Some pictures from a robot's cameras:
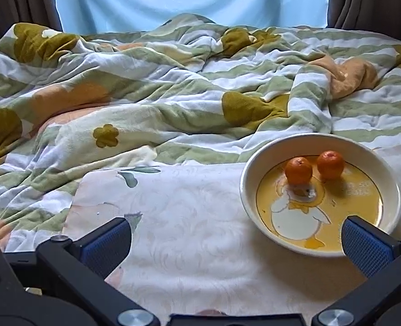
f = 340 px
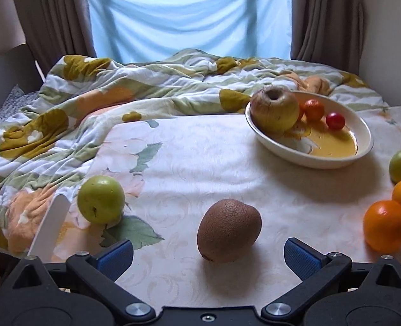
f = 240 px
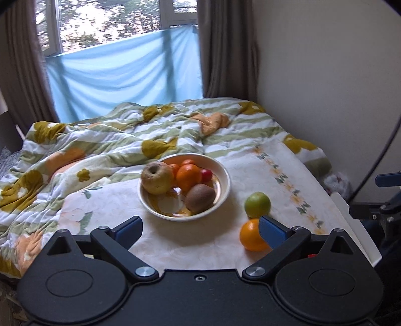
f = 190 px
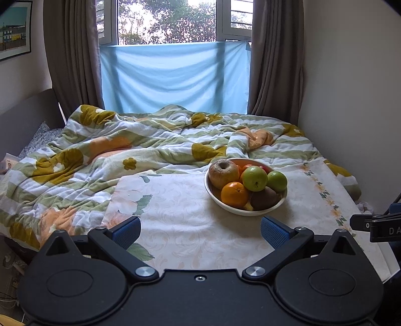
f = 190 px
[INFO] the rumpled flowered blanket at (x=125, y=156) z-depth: 0.827 metres.
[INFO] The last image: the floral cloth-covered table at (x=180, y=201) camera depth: 0.423 metres.
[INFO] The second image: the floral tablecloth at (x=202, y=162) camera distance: 0.312 metres.
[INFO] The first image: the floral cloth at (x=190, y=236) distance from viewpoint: 0.391 metres.
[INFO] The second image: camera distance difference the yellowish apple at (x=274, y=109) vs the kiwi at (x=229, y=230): 0.113 metres.
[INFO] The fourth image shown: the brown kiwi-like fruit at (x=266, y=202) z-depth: 0.372 metres.
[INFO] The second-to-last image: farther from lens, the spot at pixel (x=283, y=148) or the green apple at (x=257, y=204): The spot at pixel (x=283, y=148).
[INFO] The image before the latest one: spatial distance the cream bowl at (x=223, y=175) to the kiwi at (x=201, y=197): 0.093 metres.
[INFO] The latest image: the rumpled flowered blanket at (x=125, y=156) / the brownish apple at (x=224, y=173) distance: 0.589 metres.
